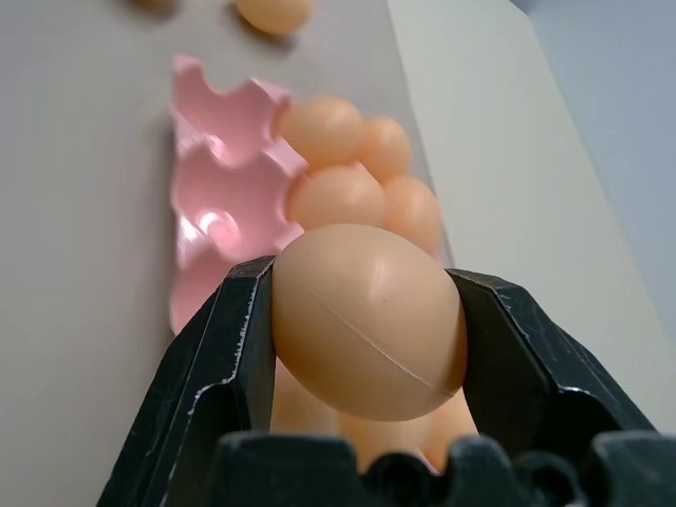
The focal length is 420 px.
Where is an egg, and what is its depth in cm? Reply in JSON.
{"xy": [370, 333], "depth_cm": 7.8}
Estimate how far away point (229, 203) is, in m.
0.185
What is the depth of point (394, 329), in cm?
7.8
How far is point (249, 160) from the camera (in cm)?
18.5
